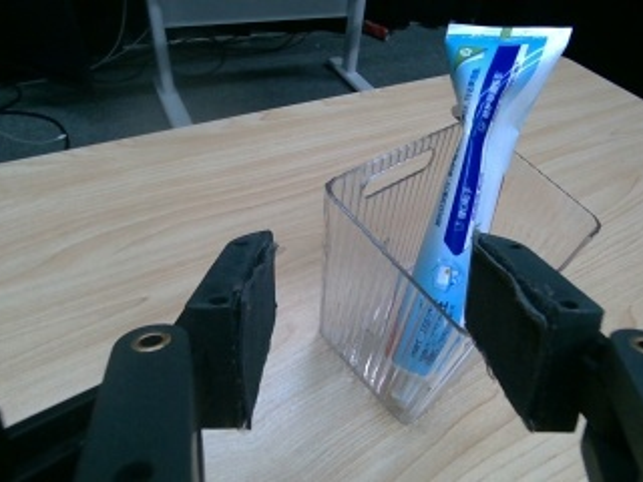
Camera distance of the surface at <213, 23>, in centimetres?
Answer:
Measured from the camera, the surface at <213, 23> is 148.8 centimetres away.
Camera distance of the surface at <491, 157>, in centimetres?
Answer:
Measured from the camera, the surface at <491, 157> is 20.6 centimetres away.
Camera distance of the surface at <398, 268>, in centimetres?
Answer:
Measured from the camera, the surface at <398, 268> is 17.1 centimetres away.
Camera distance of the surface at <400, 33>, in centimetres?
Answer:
Measured from the camera, the surface at <400, 33> is 220.4 centimetres away.
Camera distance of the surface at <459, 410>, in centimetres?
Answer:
Measured from the camera, the surface at <459, 410> is 24.8 centimetres away.
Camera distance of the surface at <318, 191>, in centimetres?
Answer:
Measured from the camera, the surface at <318, 191> is 36.4 centimetres away.
